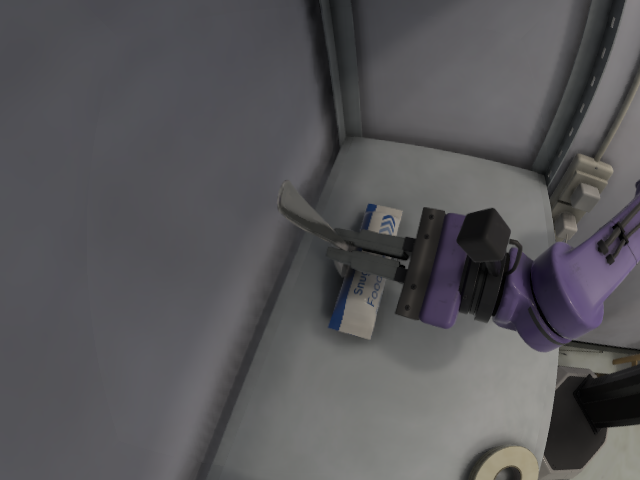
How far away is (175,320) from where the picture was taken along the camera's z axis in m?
0.241

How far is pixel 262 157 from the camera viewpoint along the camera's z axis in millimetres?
332

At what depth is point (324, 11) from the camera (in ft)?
1.082

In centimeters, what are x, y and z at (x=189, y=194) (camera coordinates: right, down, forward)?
(-11.0, -3.8, 23.2)

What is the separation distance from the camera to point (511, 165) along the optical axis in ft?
1.599

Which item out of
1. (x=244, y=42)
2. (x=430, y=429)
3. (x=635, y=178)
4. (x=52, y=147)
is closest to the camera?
(x=52, y=147)

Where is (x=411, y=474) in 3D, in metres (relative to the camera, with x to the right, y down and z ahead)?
(0.103, 0.264, 0.251)

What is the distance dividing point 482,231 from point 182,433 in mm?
351

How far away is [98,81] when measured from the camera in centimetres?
12.3

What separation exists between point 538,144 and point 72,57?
629 millimetres

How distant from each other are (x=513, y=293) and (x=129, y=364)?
302mm

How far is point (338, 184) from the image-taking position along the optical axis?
19.18 inches

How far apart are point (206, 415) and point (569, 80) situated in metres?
0.684

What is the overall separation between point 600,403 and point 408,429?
107.1cm

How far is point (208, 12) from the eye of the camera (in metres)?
0.183

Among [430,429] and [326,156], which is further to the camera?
[326,156]

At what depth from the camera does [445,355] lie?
0.320 metres

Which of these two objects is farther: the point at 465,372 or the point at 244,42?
the point at 465,372

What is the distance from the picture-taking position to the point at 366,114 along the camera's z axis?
20.59 inches

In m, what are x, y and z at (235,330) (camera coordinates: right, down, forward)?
(-0.106, 0.114, 0.351)

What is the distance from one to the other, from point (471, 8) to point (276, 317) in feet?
1.677

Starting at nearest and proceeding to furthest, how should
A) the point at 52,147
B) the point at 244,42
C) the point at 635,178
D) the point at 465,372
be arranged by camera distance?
1. the point at 52,147
2. the point at 244,42
3. the point at 465,372
4. the point at 635,178

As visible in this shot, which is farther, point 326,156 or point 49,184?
point 326,156
